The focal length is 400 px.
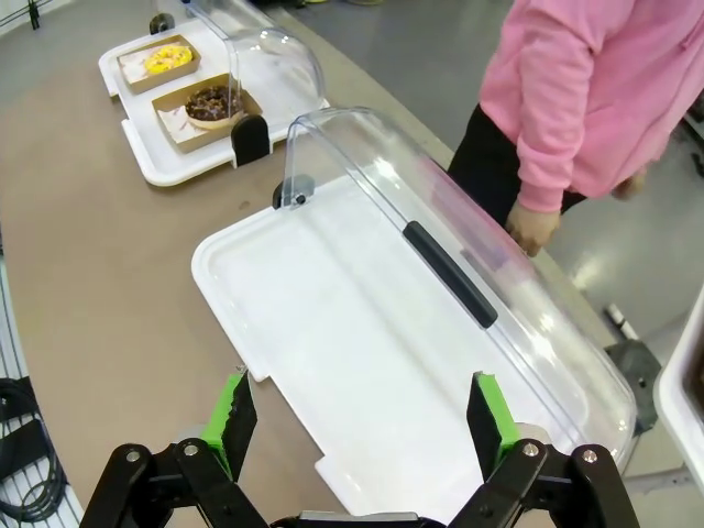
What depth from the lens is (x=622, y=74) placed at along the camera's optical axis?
0.388m

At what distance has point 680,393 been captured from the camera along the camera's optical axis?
50.1 cm

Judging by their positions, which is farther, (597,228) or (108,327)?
(597,228)

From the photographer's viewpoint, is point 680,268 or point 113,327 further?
point 680,268

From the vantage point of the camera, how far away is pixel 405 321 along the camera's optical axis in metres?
0.463

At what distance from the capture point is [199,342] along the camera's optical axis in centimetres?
41.7

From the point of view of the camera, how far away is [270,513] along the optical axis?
343mm

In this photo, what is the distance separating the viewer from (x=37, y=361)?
0.365 m

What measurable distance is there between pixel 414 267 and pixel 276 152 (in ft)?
0.874

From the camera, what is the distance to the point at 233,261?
459mm

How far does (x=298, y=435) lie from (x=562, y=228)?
1.881 meters

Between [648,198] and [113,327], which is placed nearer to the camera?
[113,327]

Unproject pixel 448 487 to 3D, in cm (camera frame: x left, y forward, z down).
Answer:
(-10.2, 37.4, 22.9)

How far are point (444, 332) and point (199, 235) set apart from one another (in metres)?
0.328

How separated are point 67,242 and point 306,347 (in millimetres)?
361

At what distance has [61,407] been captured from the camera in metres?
0.349

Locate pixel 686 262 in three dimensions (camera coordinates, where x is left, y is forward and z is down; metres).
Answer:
(-2.204, 1.960, -0.075)

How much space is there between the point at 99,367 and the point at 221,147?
34.4 cm

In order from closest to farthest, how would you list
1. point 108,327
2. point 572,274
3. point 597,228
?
point 108,327 < point 572,274 < point 597,228

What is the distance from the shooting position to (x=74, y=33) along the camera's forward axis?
70.3cm

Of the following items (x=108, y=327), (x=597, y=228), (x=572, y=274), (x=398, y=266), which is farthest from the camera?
(x=597, y=228)

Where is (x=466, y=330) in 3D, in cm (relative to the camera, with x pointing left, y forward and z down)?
(-14.0, 47.1, 7.0)

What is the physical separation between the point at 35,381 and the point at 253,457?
283 mm
